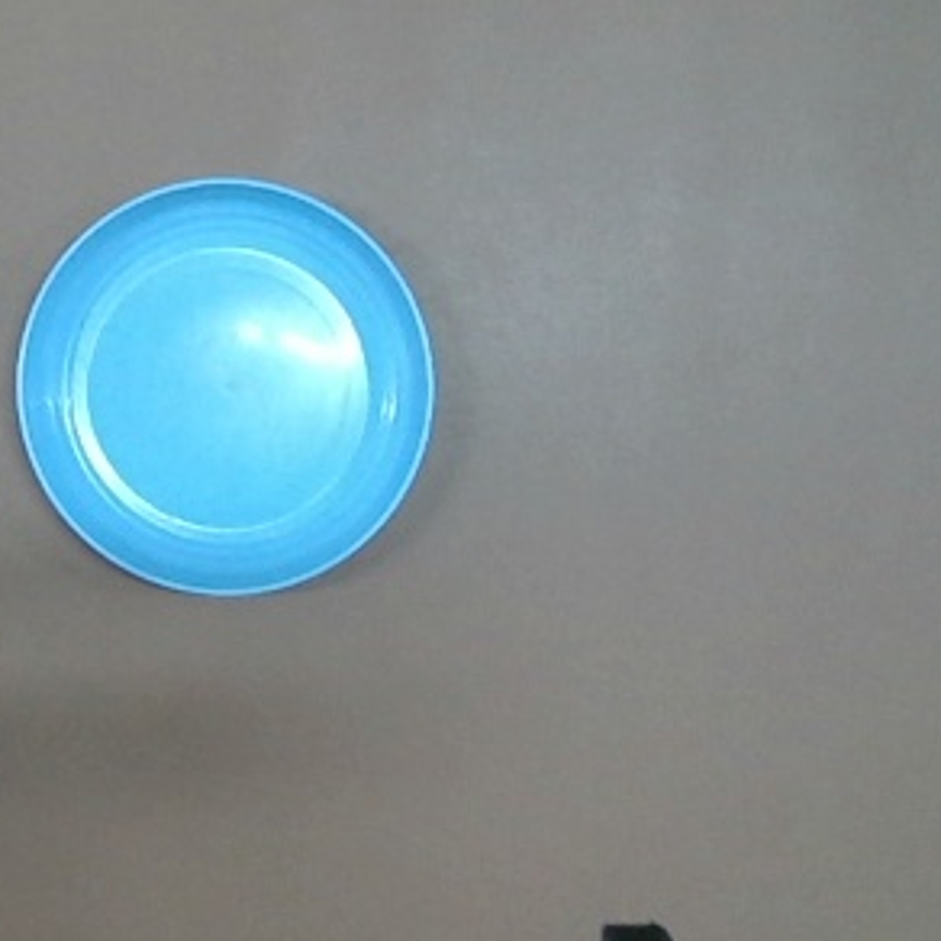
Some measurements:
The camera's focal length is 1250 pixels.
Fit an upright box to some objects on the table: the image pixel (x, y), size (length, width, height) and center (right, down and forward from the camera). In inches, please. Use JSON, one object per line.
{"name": "blue plate", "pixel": [223, 388], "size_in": [7.6, 7.6, 0.7], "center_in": [-4.6, -1.6, 23.5]}

